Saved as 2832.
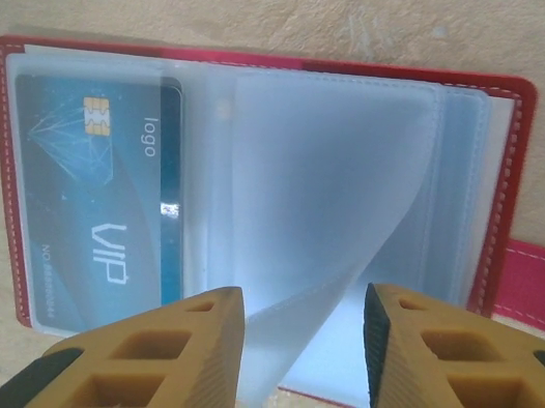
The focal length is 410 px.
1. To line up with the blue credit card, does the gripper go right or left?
left
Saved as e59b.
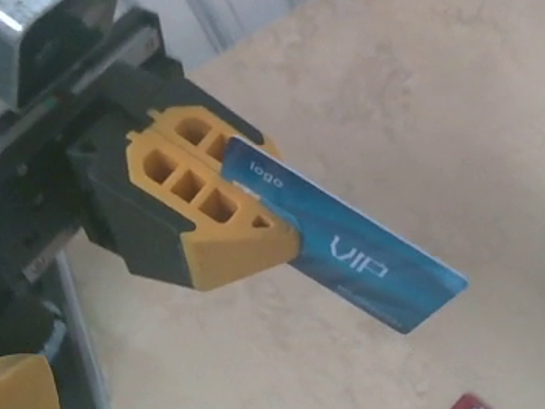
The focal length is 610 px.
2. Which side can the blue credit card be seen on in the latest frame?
right
